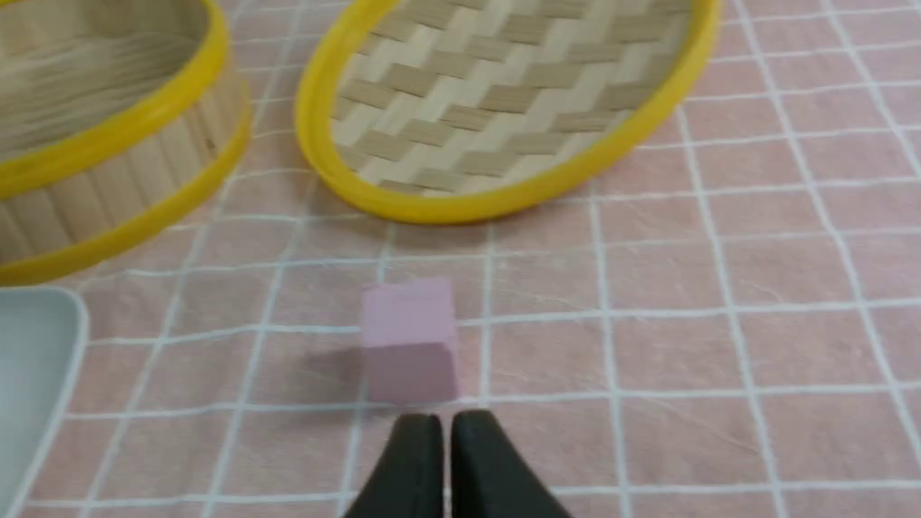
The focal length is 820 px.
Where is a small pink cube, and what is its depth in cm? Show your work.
Pixel: (409, 308)
Edges: (362, 344), (456, 338)
Size in the image = √((456 − 362)² + (344 − 338)²) = 94 px
Physical size ≈ 3.4 cm
Distance = focal length × physical size / size in the image = 820 × 3.4 / 94 = 29.7 cm
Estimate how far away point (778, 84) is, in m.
0.437
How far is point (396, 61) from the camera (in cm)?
47.4
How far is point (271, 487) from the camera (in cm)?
29.5
